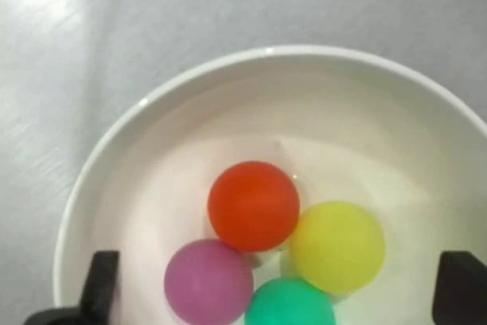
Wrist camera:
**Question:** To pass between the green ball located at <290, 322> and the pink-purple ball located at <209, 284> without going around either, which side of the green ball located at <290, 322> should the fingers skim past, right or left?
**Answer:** left

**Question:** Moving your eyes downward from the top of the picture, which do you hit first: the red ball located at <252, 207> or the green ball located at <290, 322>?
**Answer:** the red ball

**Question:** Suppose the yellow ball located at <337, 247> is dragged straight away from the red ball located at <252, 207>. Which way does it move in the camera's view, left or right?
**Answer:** right

